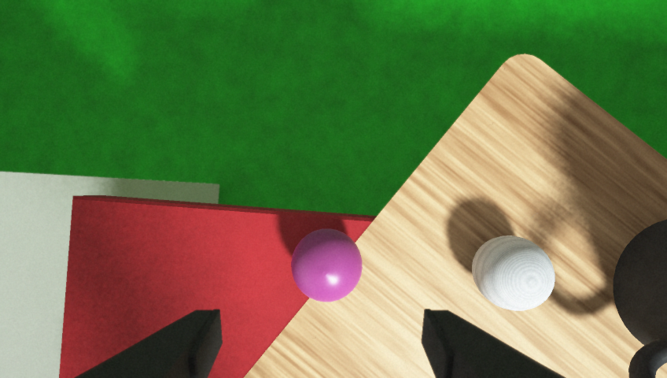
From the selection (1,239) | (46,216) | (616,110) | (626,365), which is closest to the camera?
(626,365)

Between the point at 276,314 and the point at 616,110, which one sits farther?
the point at 616,110

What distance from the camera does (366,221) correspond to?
20.2 cm

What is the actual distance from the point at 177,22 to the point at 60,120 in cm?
45.4

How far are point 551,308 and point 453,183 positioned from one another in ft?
0.314

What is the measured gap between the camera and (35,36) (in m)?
0.970

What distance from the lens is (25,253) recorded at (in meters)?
0.379

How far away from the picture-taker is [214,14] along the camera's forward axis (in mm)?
952

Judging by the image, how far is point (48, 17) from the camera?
96.9 cm

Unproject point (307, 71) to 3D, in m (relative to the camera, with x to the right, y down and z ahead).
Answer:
(-0.076, -0.341, 0.941)

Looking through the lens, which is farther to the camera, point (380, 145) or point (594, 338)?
point (380, 145)

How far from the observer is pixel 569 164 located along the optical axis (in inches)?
7.78

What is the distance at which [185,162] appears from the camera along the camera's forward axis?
95.2 centimetres

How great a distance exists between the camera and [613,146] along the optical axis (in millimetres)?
197

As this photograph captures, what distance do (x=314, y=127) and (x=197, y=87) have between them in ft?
1.195

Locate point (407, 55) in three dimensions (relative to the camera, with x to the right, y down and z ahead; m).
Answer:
(0.213, -0.383, 0.932)

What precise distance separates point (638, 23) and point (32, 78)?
69.27 inches
